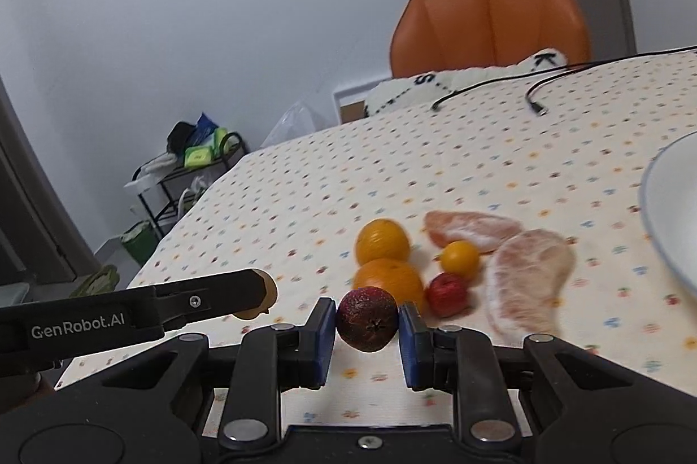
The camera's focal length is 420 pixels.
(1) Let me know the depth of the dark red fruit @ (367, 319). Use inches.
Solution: Roughly 5.2 inches from the viewpoint.
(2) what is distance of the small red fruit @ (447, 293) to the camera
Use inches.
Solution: Approximately 8.8 inches.
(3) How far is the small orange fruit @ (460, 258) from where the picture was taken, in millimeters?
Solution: 241 millimeters, roughly.
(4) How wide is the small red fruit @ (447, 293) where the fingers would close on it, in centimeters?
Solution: It measures about 2.4 centimeters.
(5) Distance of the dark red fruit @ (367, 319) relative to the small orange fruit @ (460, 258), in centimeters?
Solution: My estimate is 12.2 centimeters.
